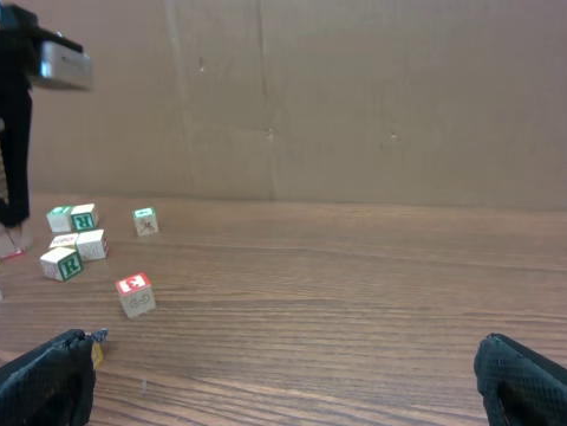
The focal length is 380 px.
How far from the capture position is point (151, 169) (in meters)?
0.699

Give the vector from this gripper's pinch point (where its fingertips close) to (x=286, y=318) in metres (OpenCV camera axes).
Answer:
(0.001, 0.071, 0.290)

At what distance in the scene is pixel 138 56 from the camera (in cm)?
61.2

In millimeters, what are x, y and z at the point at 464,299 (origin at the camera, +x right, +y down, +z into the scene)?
(188, 90, 391)

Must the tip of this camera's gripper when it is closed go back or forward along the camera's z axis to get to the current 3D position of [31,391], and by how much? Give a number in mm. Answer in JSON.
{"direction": "back", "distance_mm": 25}

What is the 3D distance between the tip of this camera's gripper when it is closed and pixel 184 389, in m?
0.261

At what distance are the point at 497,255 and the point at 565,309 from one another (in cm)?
10.5

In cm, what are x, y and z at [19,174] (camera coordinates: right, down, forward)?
(-16.1, -2.3, 23.6)

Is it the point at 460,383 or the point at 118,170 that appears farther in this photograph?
the point at 118,170

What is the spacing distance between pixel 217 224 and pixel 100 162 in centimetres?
30.0

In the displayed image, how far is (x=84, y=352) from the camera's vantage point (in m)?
0.086

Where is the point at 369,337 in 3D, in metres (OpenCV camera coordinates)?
(0.080, 0.115, 0.353)

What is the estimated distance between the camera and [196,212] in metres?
0.637

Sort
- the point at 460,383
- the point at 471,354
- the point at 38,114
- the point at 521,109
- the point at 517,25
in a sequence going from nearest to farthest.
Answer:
the point at 460,383 → the point at 471,354 → the point at 517,25 → the point at 521,109 → the point at 38,114

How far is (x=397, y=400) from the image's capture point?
0.292 metres

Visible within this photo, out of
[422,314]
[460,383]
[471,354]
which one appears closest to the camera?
[460,383]

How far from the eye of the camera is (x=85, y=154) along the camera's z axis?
730 mm

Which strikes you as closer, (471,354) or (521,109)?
(471,354)

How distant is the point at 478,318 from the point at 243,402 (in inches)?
9.21

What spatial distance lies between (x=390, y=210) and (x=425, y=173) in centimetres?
7.7

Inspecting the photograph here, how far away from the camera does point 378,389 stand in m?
0.302

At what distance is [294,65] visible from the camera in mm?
559

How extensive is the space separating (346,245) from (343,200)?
0.139 meters

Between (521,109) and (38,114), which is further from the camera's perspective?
(38,114)

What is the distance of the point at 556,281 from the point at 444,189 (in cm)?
21.2

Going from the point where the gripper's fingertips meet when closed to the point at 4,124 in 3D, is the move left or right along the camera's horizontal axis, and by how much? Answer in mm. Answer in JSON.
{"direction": "left", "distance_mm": 162}

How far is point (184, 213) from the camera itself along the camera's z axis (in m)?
0.635
